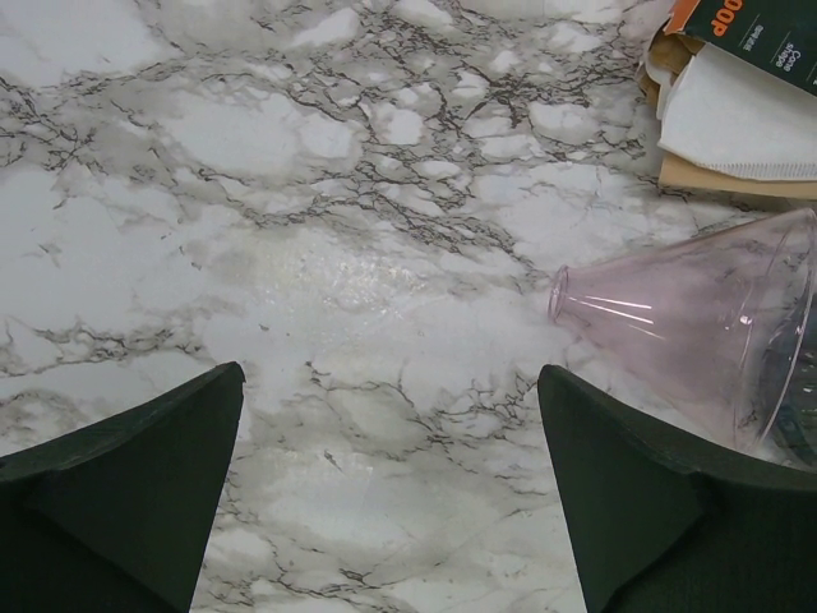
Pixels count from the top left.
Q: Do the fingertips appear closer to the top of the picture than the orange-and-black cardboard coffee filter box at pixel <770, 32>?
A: No.
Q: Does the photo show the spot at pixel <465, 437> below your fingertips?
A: Yes.
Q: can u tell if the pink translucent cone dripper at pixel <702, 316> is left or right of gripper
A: Right.
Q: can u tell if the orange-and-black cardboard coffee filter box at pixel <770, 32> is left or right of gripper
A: Right.
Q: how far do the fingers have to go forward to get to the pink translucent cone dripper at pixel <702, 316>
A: About 10 centimeters.
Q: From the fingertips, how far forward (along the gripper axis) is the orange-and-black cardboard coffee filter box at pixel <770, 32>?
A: About 16 centimeters.
